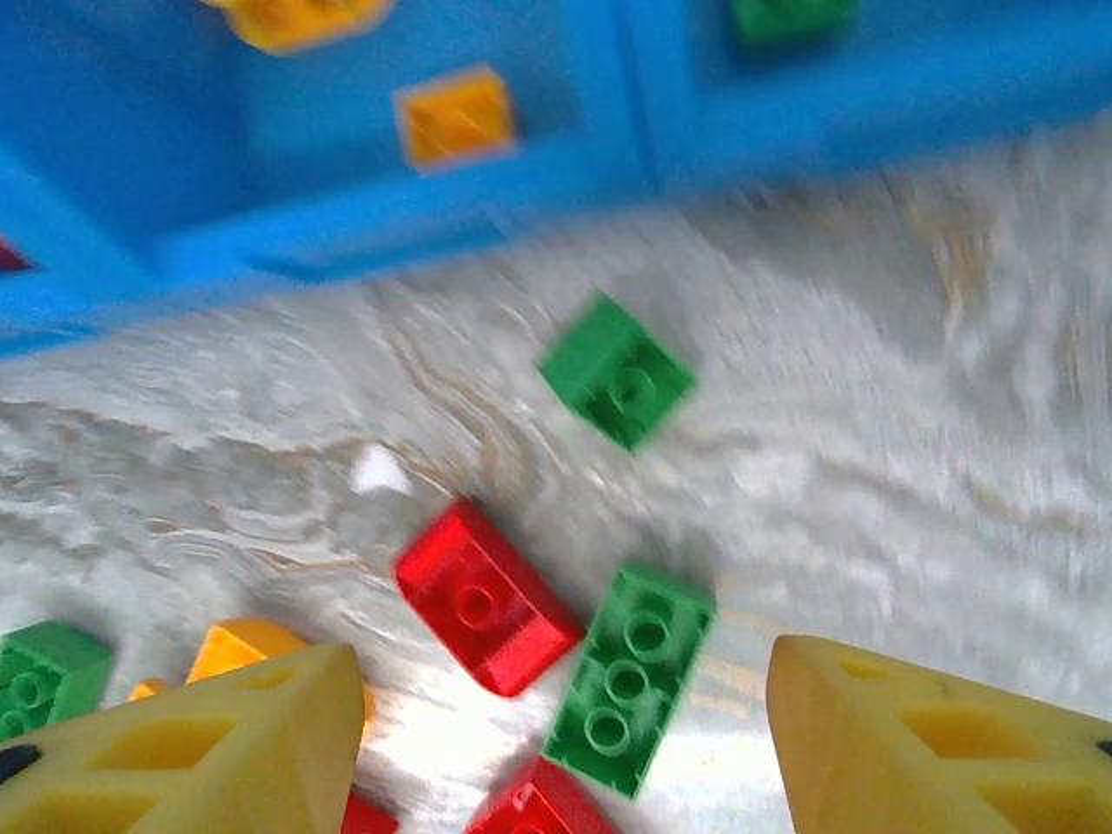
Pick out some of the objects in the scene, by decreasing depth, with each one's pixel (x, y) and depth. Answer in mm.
- green toy brick: [51, 673]; 250 mm
- yellow toy brick: [228, 645]; 229 mm
- red toy brick: [496, 615]; 210 mm
- yellow toy brick: [468, 115]; 206 mm
- green toy brick: [631, 676]; 205 mm
- blue plastic bin: [152, 157]; 202 mm
- green toy brick: [607, 369]; 192 mm
- blue plastic bin: [907, 77]; 150 mm

